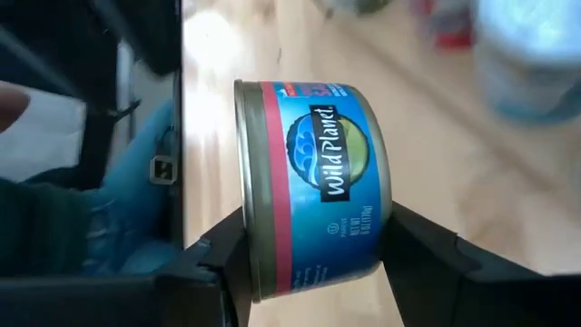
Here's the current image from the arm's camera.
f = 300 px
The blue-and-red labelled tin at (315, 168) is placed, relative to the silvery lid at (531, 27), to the left in this shot.
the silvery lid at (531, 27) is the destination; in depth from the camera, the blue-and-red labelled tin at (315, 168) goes farther
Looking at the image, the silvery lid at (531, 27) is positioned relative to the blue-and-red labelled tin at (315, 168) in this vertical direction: up.
